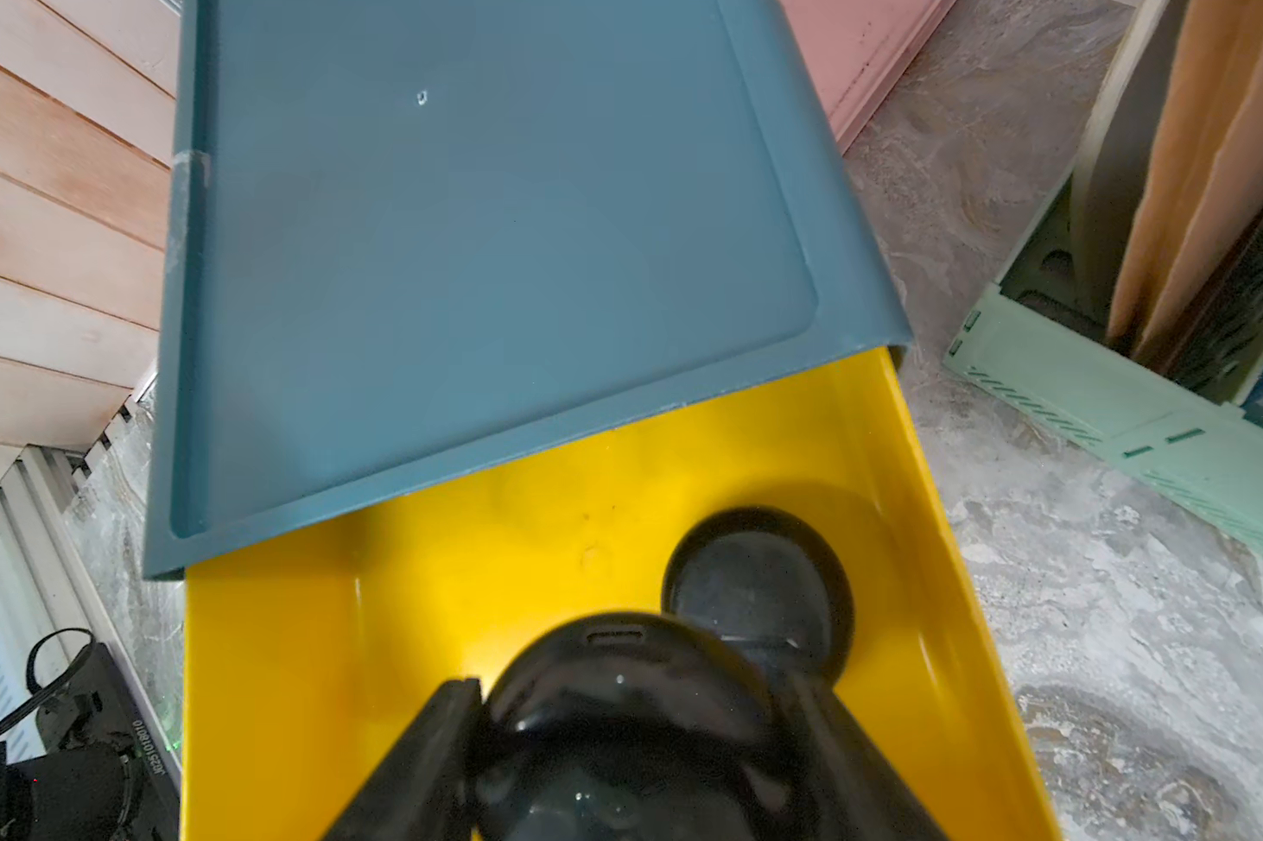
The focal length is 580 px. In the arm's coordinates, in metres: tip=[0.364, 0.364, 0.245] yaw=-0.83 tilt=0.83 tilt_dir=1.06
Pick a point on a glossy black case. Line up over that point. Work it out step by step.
Glossy black case: pixel (620, 774)
Where the gripper would land: (640, 709)
Error right in the picture ~ 0.004 m
Error up in the picture ~ -0.003 m
Picture right, in the arm's axes = (cos(yaw), sin(yaw)) = (cos(-0.83), sin(-0.83)) = (0.675, -0.738)
Picture up, in the arm's axes = (-sin(yaw), cos(yaw)) = (0.738, 0.675)
Move = error right * picture right + error up * picture up = 0.004 * (0.675, -0.738) + (-0.003) * (0.738, 0.675) = (0.000, -0.005) m
New position = tip + move = (0.364, 0.364) + (0.000, -0.005) = (0.364, 0.359) m
Length of the move = sqrt(0.000**2 + (-0.005)**2) = 0.005 m
Already lined up (within 0.02 m)? 0.005 < 0.02, so yes
